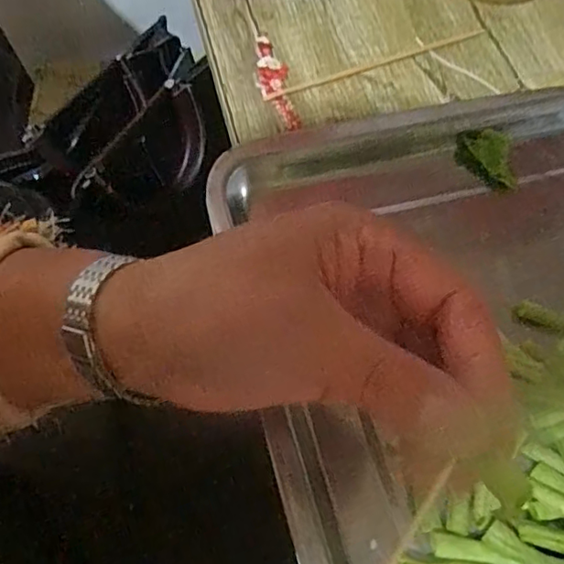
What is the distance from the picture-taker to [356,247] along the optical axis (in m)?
0.17

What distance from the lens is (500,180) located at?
332 mm

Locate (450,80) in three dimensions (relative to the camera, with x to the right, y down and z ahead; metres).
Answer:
(0.111, -0.133, 0.372)

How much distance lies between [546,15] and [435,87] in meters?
0.12

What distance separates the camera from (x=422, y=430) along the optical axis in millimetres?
150

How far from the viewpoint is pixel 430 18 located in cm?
39.8

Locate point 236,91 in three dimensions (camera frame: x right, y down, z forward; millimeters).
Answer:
(-29, -122, 361)

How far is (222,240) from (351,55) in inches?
9.79

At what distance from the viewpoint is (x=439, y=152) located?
33.5 centimetres

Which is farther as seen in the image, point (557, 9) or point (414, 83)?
point (557, 9)

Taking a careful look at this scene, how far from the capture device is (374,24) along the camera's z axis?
0.39 metres

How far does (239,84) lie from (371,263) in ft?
0.76

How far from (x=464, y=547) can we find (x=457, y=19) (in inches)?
13.48

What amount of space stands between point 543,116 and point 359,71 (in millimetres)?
119

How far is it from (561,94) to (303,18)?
177mm

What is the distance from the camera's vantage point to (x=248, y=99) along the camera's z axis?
357 mm

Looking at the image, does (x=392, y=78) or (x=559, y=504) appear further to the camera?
(x=392, y=78)

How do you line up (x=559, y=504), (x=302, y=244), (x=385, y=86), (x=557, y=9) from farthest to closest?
(x=557, y=9), (x=385, y=86), (x=559, y=504), (x=302, y=244)

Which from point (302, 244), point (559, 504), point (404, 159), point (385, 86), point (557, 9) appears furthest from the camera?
point (557, 9)

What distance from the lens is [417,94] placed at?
368 millimetres

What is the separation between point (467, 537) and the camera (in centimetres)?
24.7

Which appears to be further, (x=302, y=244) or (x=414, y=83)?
(x=414, y=83)

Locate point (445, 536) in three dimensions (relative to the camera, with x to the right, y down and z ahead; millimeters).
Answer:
(71, 111, 246)
